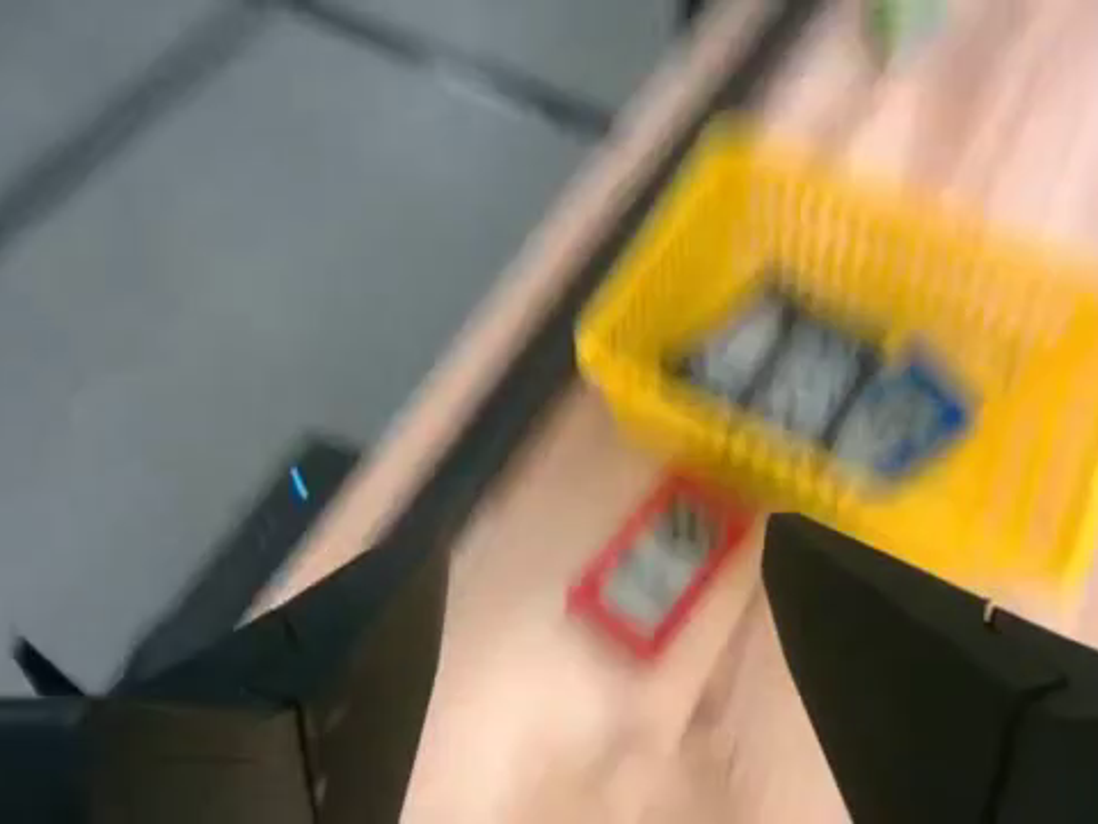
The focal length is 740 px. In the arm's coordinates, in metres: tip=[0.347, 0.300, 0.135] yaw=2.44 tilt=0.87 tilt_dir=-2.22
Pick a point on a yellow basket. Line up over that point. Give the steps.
Yellow basket: pixel (1014, 470)
Going straight down, the gripper lands at: (615, 703)
Offset right in the picture ≈ 0.138 m
Offset up in the picture ≈ 0.069 m
Picture right, in the arm's axes = (cos(yaw), sin(yaw)) = (cos(2.44), sin(2.44)) = (-0.764, 0.645)
Picture up, in the arm's axes = (-sin(yaw), cos(yaw)) = (-0.645, -0.764)
Move = offset right · picture right + offset up · picture up = 0.138 · (-0.764, 0.645) + 0.069 · (-0.645, -0.764) = (-0.150, 0.036) m
Target = tip + move = (0.347, 0.300) + (-0.150, 0.036) = (0.197, 0.336) m
Distance to move = √((-0.150)² + 0.036²) = 0.154 m
Lined up before the move (within 0.02 m)? 0.154 ≥ 0.02, so no
